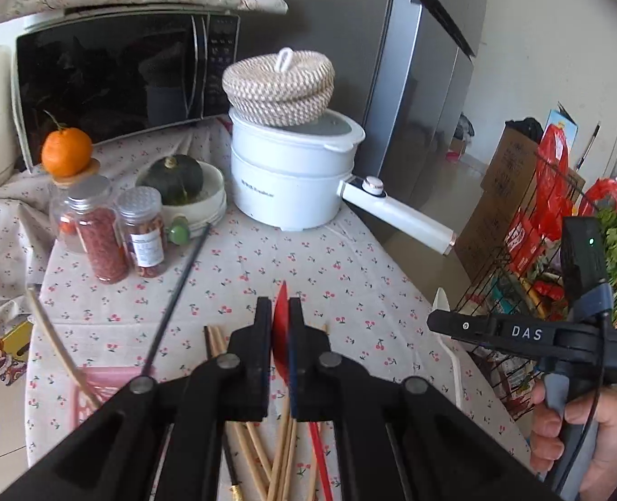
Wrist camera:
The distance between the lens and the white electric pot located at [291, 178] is 0.407 metres.
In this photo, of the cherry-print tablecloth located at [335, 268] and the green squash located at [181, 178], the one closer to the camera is the green squash.
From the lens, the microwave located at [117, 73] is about 0.324 metres away.
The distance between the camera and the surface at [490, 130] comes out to 2.061 metres.
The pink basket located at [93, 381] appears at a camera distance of 0.161 metres.
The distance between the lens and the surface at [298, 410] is 0.071 metres.
